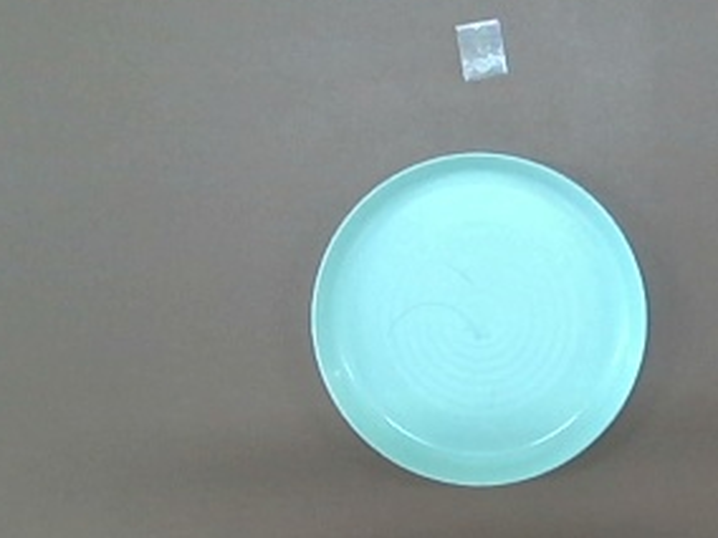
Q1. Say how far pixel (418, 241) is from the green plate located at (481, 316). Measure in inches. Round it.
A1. Around 2 inches

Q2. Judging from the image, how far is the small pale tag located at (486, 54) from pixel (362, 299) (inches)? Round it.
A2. Around 6 inches

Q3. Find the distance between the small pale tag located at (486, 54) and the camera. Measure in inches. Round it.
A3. Around 21 inches

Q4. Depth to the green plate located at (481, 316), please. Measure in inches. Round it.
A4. Around 22 inches

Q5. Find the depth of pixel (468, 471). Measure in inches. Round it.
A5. Around 22 inches

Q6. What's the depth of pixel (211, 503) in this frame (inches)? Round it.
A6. Around 23 inches

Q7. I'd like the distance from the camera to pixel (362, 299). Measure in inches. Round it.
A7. Around 22 inches

